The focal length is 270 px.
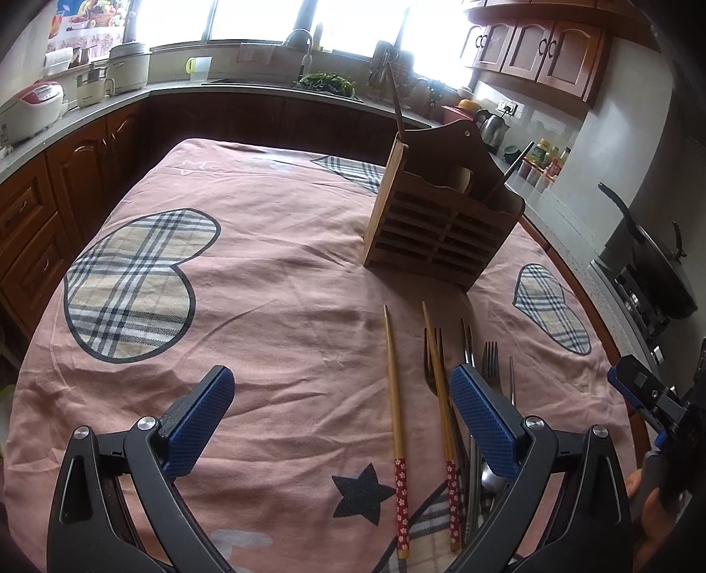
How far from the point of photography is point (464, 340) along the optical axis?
256 mm

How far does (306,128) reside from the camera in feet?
3.646

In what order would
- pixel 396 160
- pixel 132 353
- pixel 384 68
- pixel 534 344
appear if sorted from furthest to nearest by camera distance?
pixel 384 68 > pixel 534 344 > pixel 396 160 > pixel 132 353

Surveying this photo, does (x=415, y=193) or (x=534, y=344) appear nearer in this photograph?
(x=415, y=193)

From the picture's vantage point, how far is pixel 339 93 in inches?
44.67

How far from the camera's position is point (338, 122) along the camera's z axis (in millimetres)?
1102

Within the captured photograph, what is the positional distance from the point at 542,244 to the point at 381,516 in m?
0.687

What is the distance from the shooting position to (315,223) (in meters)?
0.327

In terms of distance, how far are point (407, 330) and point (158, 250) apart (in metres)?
0.263

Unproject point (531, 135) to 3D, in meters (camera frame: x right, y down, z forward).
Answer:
(1.041, -0.838, 1.030)

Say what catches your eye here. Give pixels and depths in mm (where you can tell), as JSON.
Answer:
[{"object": "slatted wooden utensil holder", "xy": [441, 221], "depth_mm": 255}, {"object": "wok", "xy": [662, 273]}]

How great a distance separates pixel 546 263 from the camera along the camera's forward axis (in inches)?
17.55

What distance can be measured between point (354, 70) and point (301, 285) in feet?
5.564

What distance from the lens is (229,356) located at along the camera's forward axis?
18.4cm

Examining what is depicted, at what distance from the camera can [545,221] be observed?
21.16 inches

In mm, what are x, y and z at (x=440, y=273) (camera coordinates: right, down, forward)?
(118, -19, 304)

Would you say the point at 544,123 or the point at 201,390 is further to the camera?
the point at 544,123

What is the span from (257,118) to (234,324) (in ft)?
3.970
